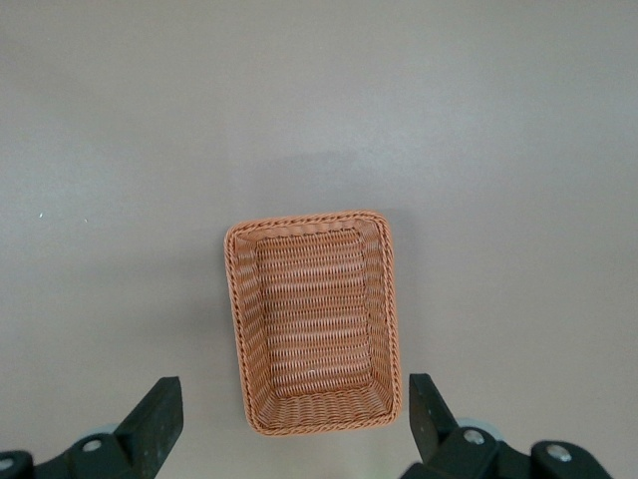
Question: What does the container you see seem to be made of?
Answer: It seems to be made of woven wicker or a wicker-like material.

Question: Does the basket at 313,324 fall at a range of less than 400mm from the camera? Yes or no?
Answer: No.

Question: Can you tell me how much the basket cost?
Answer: I can't tell what the basket cost from the photo.

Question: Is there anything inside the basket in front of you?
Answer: No, the basket is empty.

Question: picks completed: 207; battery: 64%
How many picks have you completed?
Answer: I have completed 207 picks.

